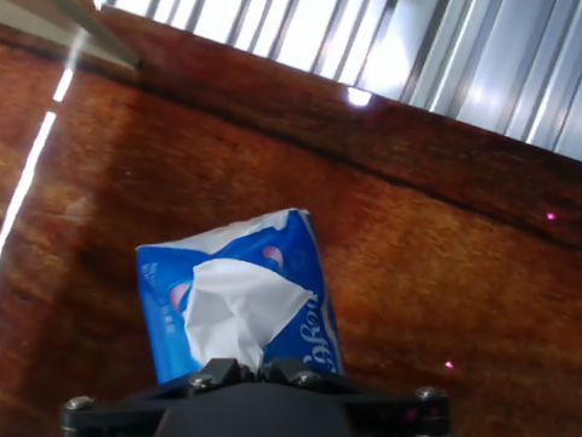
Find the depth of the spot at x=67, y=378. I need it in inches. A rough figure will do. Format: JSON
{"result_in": 19}
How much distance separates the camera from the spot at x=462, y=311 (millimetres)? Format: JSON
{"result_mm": 440}
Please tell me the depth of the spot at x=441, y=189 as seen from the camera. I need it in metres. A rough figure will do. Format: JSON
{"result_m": 0.45}
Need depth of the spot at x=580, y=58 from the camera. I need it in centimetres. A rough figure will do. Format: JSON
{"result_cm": 44}
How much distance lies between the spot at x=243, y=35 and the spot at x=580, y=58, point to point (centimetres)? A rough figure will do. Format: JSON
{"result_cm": 27}
